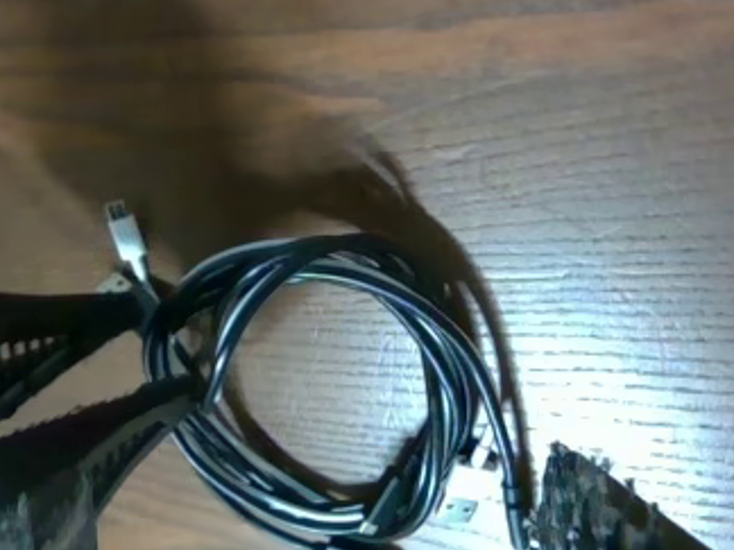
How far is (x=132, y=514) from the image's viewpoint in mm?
341

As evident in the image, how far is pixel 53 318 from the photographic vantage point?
0.22 metres

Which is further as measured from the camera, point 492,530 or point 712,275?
point 492,530

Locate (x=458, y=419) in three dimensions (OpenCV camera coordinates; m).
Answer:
(0.029, 0.046, 0.240)

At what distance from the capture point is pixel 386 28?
222mm

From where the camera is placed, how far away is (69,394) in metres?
0.33

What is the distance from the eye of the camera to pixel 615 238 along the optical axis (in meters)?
0.22

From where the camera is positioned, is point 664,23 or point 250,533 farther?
point 250,533

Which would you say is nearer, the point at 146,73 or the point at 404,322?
the point at 404,322

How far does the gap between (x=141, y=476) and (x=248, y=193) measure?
153 mm

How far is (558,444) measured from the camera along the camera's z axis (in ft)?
0.78

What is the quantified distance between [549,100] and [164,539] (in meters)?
0.26

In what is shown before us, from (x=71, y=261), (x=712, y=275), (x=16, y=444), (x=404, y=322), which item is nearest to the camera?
(x=16, y=444)

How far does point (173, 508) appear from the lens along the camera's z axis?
32.7 centimetres

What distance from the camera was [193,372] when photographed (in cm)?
26.1

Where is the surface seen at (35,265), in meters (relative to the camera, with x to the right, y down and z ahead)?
(-0.148, -0.004, 0.316)

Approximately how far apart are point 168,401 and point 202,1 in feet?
0.44

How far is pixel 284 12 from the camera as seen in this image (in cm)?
23.3

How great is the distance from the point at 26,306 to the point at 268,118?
0.10 meters

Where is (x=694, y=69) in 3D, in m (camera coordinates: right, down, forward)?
(0.083, -0.053, 0.195)

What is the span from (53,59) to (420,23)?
0.15 meters

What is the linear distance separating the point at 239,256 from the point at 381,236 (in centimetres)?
4.7

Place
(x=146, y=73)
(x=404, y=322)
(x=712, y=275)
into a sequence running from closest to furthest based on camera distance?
(x=712, y=275), (x=404, y=322), (x=146, y=73)
